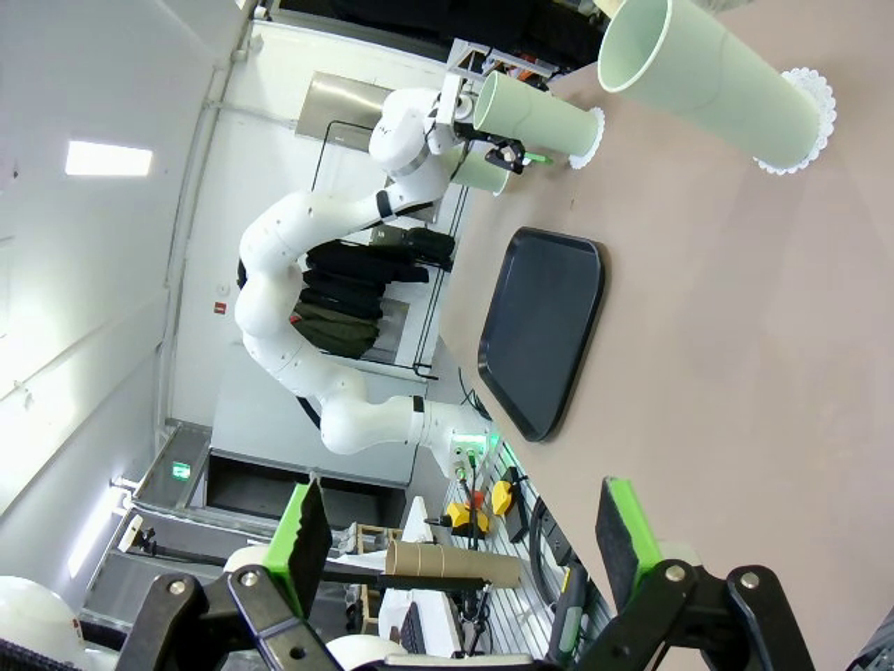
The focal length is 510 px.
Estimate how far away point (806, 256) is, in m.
0.290
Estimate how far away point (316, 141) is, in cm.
404.1
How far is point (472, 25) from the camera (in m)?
2.037
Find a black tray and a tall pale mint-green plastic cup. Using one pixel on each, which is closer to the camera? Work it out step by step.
Black tray: pixel (548, 294), depth ≈ 69.1 cm
Tall pale mint-green plastic cup: pixel (668, 56), depth ≈ 24.1 cm
Depths: 24.1 < 69.1
Answer: tall pale mint-green plastic cup
